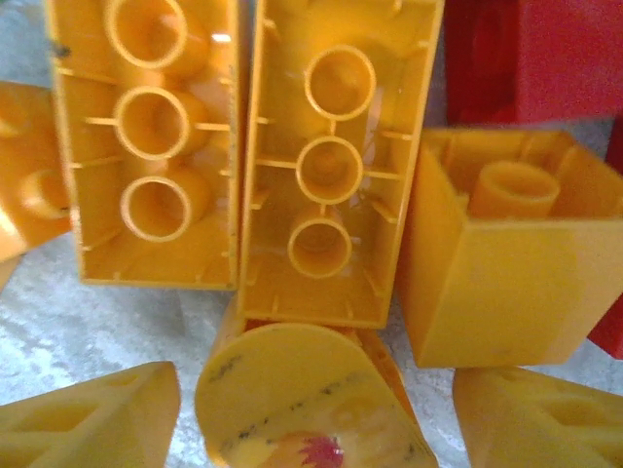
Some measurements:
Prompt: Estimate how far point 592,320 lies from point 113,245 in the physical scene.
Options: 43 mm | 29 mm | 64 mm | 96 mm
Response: 96 mm

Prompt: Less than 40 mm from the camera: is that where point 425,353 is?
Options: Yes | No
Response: No

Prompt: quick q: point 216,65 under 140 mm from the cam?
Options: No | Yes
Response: Yes

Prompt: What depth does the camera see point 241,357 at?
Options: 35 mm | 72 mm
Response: 72 mm

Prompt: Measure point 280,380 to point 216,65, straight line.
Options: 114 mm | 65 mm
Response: 65 mm

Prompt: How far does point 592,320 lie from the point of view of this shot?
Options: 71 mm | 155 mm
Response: 71 mm

